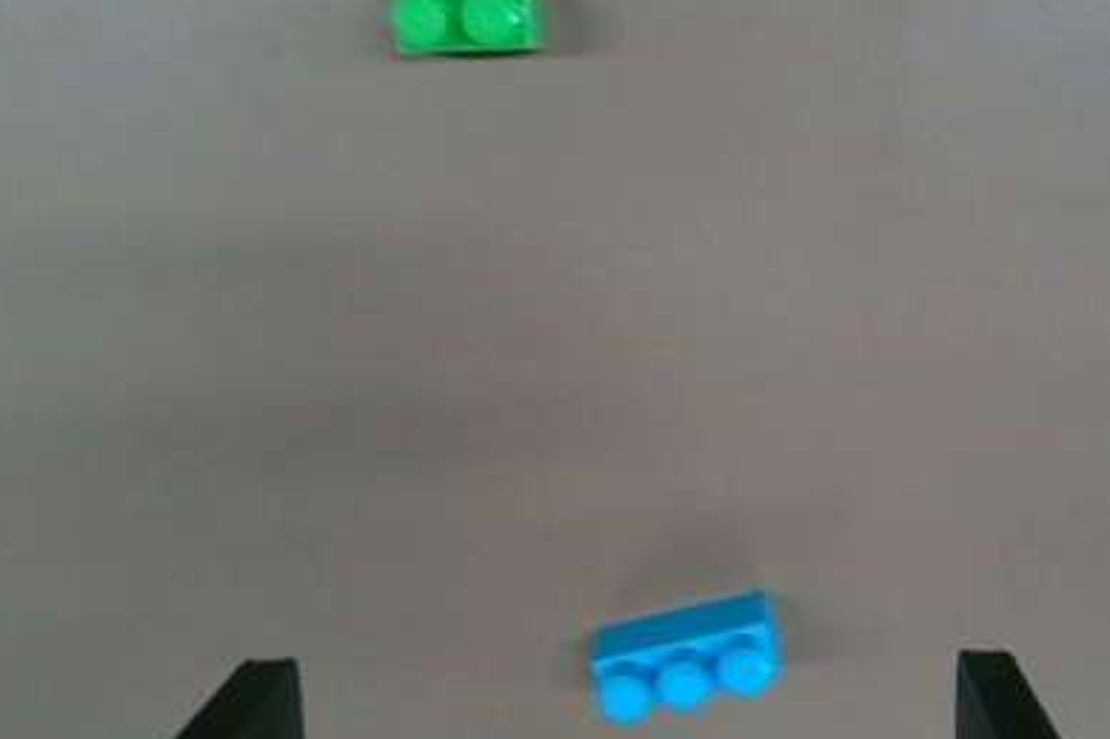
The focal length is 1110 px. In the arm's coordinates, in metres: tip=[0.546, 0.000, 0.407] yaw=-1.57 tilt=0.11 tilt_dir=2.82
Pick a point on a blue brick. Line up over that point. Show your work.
Blue brick: pixel (674, 657)
Spot straight below the gripper: (714, 222)
Error right in the image ≈ -0.023 m
Error up in the image ≈ -0.220 m
Image right, in the arm's axes = (cos(yaw), sin(yaw)) = (cos(-1.57), sin(-1.57)) = (0.001, -1.000)
Image up, in the arm's axes = (-sin(yaw), cos(yaw)) = (1.000, 0.001)
Move = error right × image right + error up × image up = -0.023 × (0.001, -1.000) + (-0.220) × (1.000, 0.001) = (-0.220, 0.023) m
New position = tip + move = (0.546, 0.000) + (-0.220, 0.023) = (0.326, 0.023) m
Distance to move = √((-0.220)² + 0.023²) = 0.221 m
Lined up before moving (within 0.02 m)? 0.221 ≥ 0.02, so no
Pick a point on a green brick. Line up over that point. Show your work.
Green brick: pixel (440, 18)
Spot straight below the gripper: (714, 222)
Error right in the image ≈ -0.122 m
Error up in the image ≈ 0.104 m
Image right, in the arm's axes = (cos(yaw), sin(yaw)) = (cos(-1.57), sin(-1.57)) = (0.001, -1.000)
Image up, in the arm's axes = (-sin(yaw), cos(yaw)) = (1.000, 0.001)
Move = error right × image right + error up × image up = -0.122 × (0.001, -1.000) + 0.104 × (1.000, 0.001) = (0.104, 0.122) m
New position = tip + move = (0.546, 0.000) + (0.104, 0.122) = (0.650, 0.122) m
Distance to move = √(0.104² + 0.122²) = 0.160 m
Lined up before moving (within 0.02 m)? 0.160 ≥ 0.02, so no
